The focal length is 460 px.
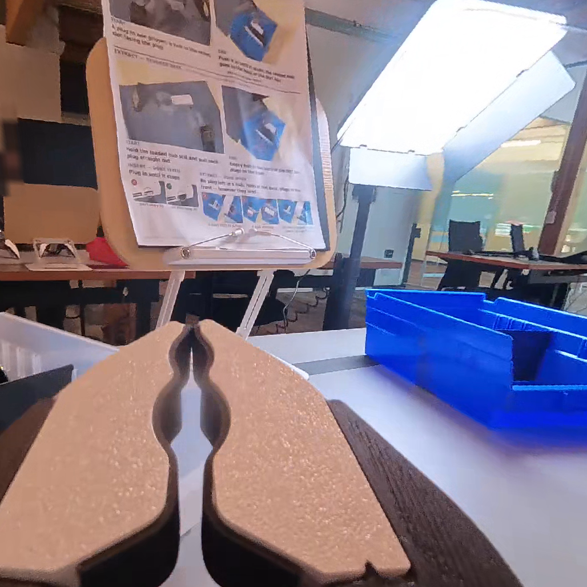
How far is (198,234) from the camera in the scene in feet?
1.654

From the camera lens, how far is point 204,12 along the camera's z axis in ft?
1.820

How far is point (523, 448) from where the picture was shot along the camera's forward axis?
1.618ft

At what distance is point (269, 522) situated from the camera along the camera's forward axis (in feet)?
0.221

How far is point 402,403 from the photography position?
572mm

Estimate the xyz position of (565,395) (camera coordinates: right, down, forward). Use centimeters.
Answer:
(26.4, 11.1, 52.7)

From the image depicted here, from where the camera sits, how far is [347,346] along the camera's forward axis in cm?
80.8

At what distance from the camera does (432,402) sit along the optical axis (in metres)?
0.593

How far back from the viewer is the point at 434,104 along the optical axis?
2.877ft

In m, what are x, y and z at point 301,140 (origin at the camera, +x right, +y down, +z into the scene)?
(-0.001, -0.190, 0.643)

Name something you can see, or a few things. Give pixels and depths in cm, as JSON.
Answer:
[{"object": "bright light panel", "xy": [452, 71], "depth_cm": 81.8}]
